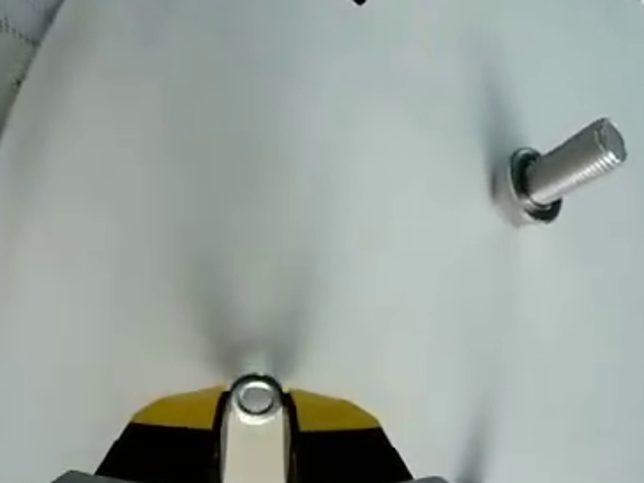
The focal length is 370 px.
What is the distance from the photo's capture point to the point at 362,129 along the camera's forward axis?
0.508 ft

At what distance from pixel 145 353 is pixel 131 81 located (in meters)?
0.117

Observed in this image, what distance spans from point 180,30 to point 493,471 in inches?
9.98

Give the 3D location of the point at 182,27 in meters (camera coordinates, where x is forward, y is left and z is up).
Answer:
(0.151, 0.063, 0.105)

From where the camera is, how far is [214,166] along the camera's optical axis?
0.138 metres

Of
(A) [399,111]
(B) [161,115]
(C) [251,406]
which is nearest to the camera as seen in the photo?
(C) [251,406]

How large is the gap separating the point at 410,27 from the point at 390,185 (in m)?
0.099

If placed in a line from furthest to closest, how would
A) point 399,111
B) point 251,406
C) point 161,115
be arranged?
point 399,111 > point 161,115 > point 251,406

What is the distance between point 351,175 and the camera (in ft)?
0.488

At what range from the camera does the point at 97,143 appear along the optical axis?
5.16 inches

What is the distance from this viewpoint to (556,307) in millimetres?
157

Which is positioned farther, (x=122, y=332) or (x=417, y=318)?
(x=417, y=318)

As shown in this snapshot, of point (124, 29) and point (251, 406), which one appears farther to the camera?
point (124, 29)

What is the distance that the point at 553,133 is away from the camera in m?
0.183

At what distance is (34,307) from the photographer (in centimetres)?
11.2

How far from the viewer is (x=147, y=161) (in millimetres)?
134

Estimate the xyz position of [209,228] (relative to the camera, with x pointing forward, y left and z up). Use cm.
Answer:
(13.3, 4.1, 0.5)

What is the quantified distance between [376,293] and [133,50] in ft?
0.506

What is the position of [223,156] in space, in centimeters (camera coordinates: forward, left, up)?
(14.0, 3.8, 3.4)

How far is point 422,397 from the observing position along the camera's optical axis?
0.135 metres

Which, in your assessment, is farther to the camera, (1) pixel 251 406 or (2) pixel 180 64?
(2) pixel 180 64

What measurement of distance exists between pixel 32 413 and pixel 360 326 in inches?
5.26

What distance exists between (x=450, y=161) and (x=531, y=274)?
0.215 ft
